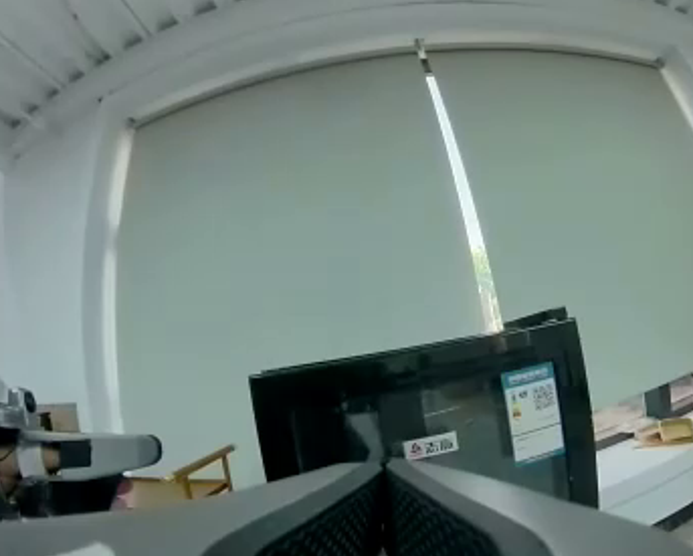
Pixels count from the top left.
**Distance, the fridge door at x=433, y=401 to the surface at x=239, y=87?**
Approximately 193.1 centimeters

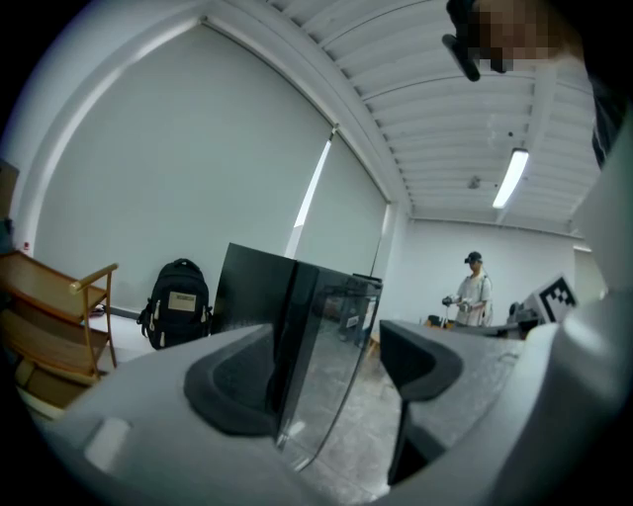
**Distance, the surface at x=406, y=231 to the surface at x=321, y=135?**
Approximately 274.2 centimeters

